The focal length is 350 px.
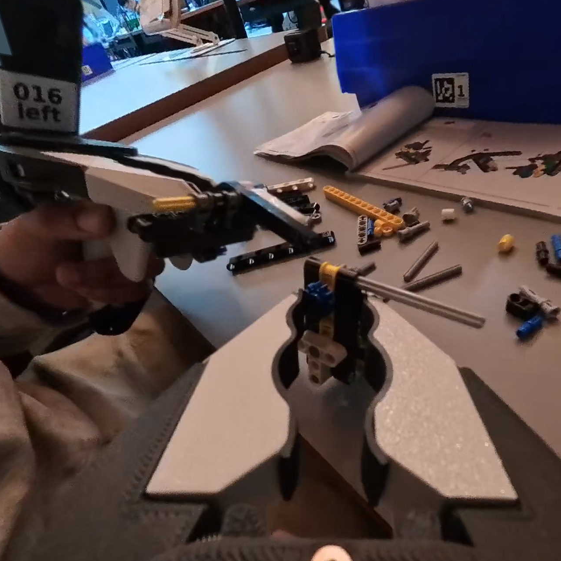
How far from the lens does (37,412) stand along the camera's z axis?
0.21 m

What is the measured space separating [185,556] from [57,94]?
0.924 ft

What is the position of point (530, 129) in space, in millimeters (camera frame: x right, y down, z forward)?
(219, -129, 295)

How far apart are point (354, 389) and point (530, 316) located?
0.10 metres

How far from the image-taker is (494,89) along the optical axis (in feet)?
1.03

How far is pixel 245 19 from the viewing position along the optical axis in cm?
307.1

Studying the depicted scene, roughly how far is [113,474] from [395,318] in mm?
83

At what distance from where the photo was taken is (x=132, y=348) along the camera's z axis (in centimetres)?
33.5

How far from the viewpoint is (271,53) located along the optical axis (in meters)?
0.93

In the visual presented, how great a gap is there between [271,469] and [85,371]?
309 millimetres

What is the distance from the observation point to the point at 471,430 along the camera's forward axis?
6.6 cm

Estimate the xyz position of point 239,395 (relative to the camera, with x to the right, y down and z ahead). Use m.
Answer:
(-0.009, 0.028, 0.083)

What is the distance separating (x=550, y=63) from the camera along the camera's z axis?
0.27 m

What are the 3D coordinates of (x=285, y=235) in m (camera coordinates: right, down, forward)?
(0.004, -0.017, 0.155)

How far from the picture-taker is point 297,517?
5.62 inches

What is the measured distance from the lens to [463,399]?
74 millimetres
